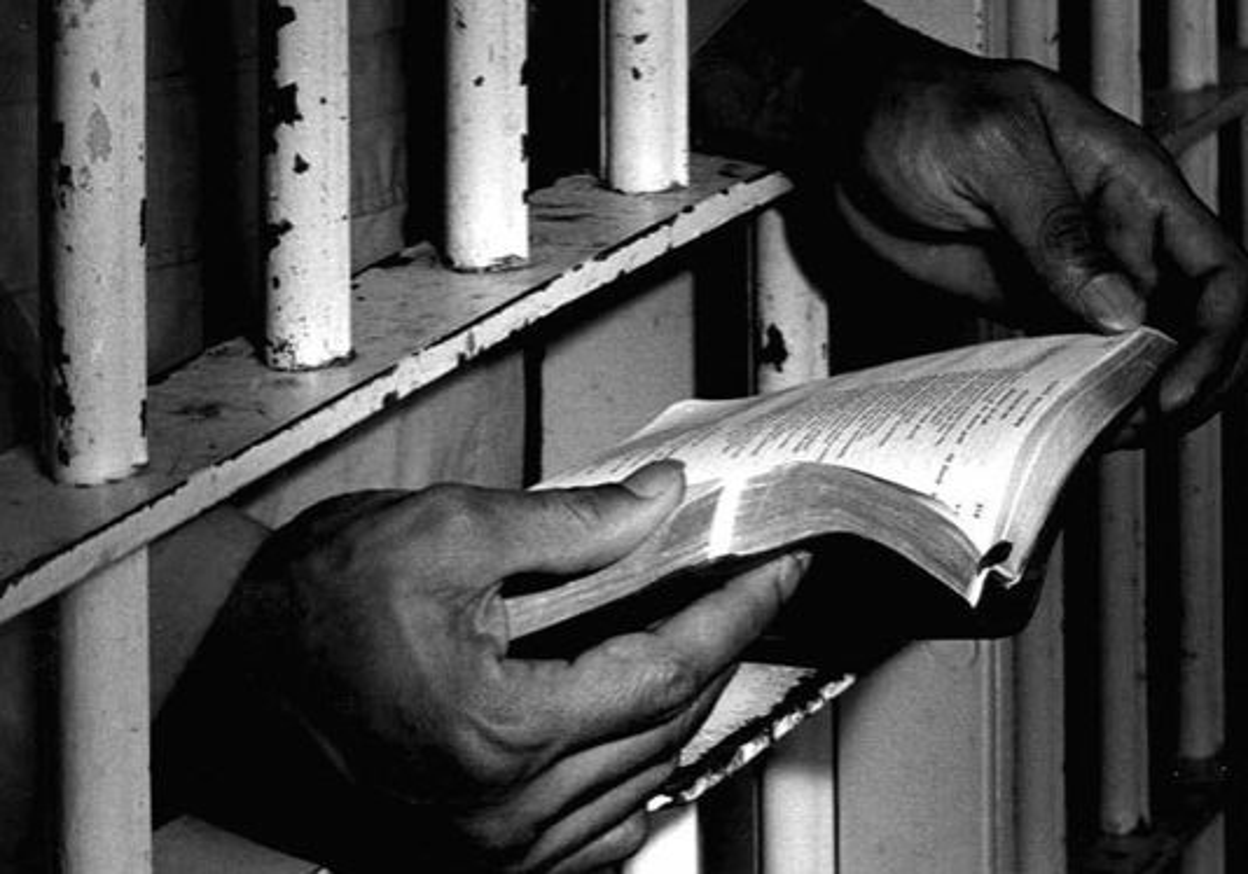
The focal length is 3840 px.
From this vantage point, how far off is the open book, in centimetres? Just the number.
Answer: 130
